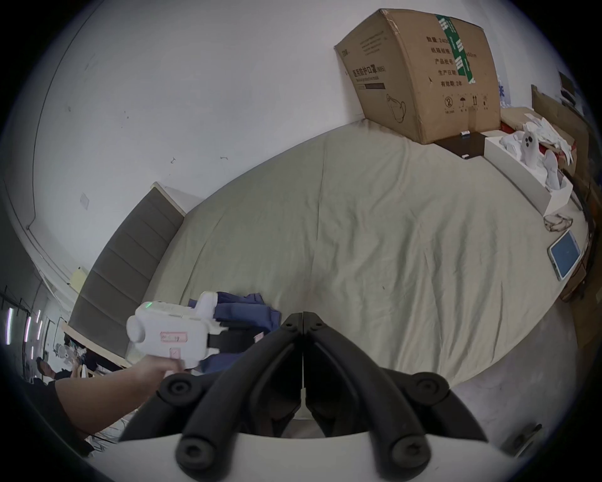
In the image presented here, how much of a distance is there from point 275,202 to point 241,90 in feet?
2.552

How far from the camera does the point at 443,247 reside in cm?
25.3

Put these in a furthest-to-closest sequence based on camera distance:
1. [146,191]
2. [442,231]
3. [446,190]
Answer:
[146,191] > [446,190] > [442,231]

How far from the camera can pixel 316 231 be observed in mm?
420

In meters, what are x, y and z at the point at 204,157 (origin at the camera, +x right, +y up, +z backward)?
(-0.653, 0.564, -1.005)

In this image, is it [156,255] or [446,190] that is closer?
[446,190]

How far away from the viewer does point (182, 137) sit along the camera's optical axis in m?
0.874

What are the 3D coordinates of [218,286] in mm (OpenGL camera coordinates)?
(-231, -125, -456)

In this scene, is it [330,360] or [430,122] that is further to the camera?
[430,122]

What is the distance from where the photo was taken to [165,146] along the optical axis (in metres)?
0.881

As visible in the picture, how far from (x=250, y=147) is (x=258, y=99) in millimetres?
311

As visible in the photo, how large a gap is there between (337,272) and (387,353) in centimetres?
16.8

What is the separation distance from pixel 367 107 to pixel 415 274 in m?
0.984

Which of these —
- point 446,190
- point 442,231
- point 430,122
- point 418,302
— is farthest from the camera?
point 430,122

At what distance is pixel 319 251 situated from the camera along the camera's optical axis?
1.234 feet

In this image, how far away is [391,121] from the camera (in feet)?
1.981

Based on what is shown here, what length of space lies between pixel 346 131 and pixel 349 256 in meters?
0.788

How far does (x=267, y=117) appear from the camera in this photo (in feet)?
2.901

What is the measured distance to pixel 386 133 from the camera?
0.630 m

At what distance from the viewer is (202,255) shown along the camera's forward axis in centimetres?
61.6

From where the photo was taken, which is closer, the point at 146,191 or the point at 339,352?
the point at 339,352

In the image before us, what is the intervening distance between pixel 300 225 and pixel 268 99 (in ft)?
2.838

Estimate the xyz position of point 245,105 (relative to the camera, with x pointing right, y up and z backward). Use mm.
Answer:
(-326, 792, -811)
